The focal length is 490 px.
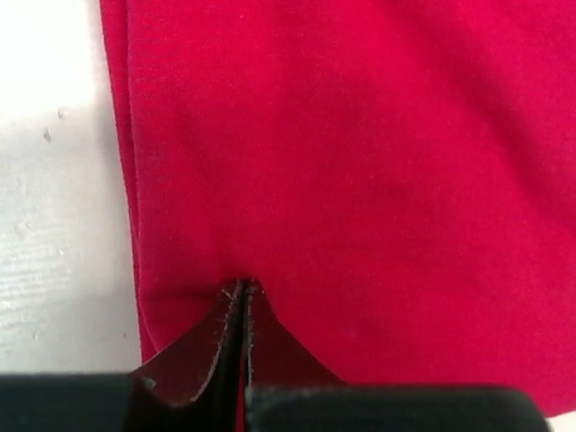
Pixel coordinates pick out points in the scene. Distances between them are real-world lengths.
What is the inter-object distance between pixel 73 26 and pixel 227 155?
5.3 cm

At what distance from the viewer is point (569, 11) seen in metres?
0.160

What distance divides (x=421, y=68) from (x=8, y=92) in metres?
0.117

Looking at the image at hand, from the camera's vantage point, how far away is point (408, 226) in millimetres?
159

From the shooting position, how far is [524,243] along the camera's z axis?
17.2 cm

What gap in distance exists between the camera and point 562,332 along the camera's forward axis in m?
0.183

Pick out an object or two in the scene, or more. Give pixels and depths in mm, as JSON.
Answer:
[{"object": "cloth", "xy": [383, 158], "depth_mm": 152}]

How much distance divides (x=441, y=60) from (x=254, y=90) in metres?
0.058

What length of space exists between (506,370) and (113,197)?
151 millimetres

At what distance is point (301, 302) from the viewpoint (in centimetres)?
15.3

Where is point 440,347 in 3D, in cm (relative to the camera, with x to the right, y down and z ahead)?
(5.3, 4.6, 17.1)

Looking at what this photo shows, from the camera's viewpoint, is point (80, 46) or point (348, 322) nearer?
point (80, 46)

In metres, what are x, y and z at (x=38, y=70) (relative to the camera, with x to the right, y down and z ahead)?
(-0.066, -0.038, 0.127)

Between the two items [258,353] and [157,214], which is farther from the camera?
[157,214]

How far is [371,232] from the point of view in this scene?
0.511 feet

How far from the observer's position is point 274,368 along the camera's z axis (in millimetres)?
83

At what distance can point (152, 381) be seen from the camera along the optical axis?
0.076m

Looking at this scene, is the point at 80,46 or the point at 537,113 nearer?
the point at 80,46
